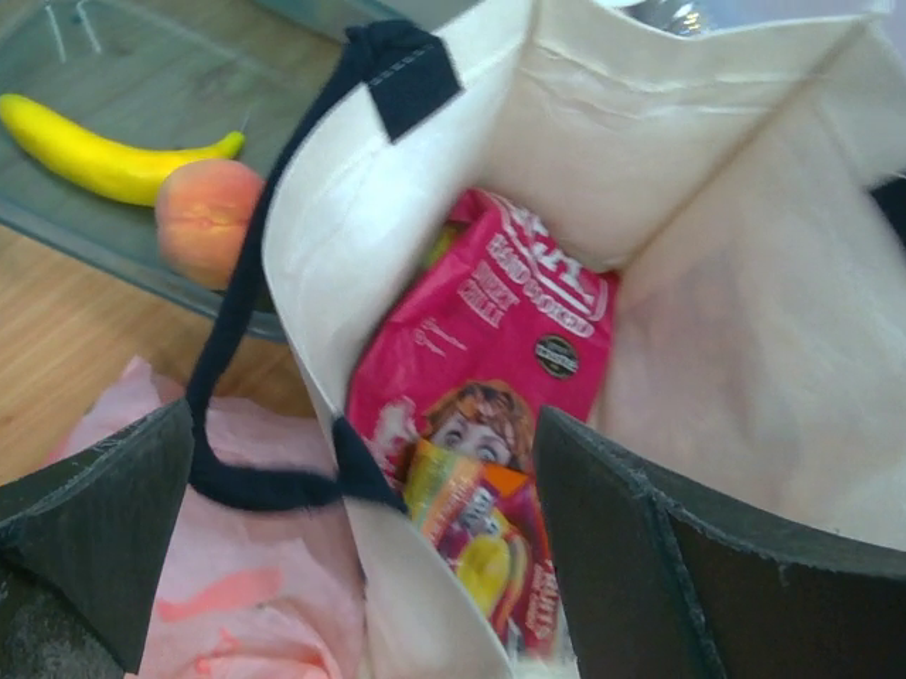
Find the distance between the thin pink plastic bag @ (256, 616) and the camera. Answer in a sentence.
As far as I can tell, the thin pink plastic bag @ (256, 616) is 12.8 in from the camera.

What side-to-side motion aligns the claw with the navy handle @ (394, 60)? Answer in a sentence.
To line the gripper up with the navy handle @ (394, 60), it needs to move 0.5 in right.

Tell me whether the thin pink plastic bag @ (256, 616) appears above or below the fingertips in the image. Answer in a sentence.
The thin pink plastic bag @ (256, 616) appears below the fingertips in the image.

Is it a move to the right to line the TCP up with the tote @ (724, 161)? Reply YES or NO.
YES

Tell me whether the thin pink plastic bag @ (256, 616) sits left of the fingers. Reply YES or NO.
YES

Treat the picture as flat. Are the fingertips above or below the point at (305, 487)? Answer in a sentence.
The fingertips appear above the point at (305, 487) in the picture.

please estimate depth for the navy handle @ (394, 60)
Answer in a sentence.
From the viewpoint of this photo, the navy handle @ (394, 60) is 9.3 in away.

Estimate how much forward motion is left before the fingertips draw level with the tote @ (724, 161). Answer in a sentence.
Moving straight along its axis, the tool tip reaches the level of the tote @ (724, 161) after 7.6 in.

